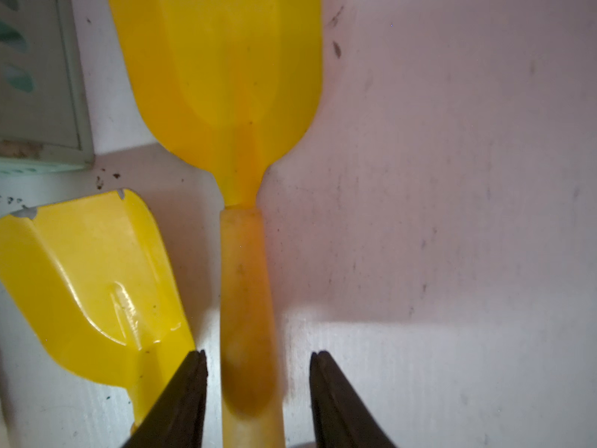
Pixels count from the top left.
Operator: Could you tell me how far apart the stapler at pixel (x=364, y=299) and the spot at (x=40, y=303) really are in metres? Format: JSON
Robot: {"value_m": null}
Operator: distance between the spot at (x=62, y=268) and the chipped yellow shovel at pixel (x=87, y=279) in metres? Format: JSON
Robot: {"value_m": 0.012}
Operator: Find a yellow plastic shovel. Give the pixel, then the depth in metres. Format: JSON
Robot: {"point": [242, 97], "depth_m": 0.094}
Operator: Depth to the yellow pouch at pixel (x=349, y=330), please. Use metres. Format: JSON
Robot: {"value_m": null}
